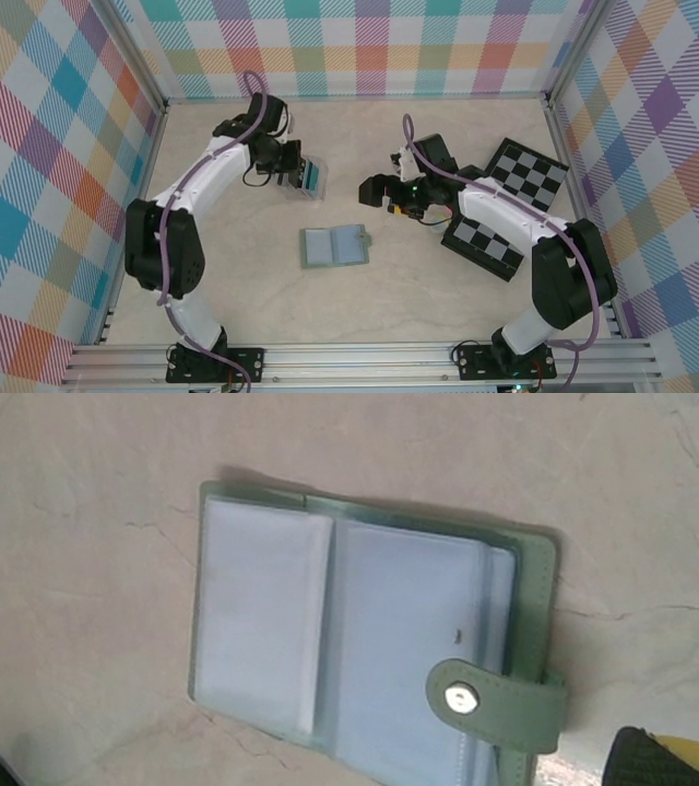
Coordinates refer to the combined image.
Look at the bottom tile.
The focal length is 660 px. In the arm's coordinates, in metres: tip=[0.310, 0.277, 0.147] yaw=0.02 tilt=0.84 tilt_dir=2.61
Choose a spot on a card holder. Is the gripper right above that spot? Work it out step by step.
Card holder: pixel (367, 659)
Spot straight below the gripper: (606, 623)
Gap right in the image ≈ -0.079 m
Gap up in the image ≈ -0.022 m
Image right, in the arm's axes = (cos(yaw), sin(yaw)) = (cos(0.02), sin(0.02)) = (1.000, 0.020)
Image up, in the arm's axes = (-sin(yaw), cos(yaw)) = (-0.020, 1.000)
Move = gap right * image right + gap up * image up = -0.079 * (1.000, 0.020) + (-0.022) * (-0.020, 1.000) = (-0.079, -0.024) m
Goal = tip + move = (0.310, 0.277) + (-0.079, -0.024) = (0.231, 0.253) m
Length of the move = sqrt((-0.079)^2 + (-0.024)^2) = 0.083 m
Lined up (within 0.02 m)? 0.083 >= 0.02, so no
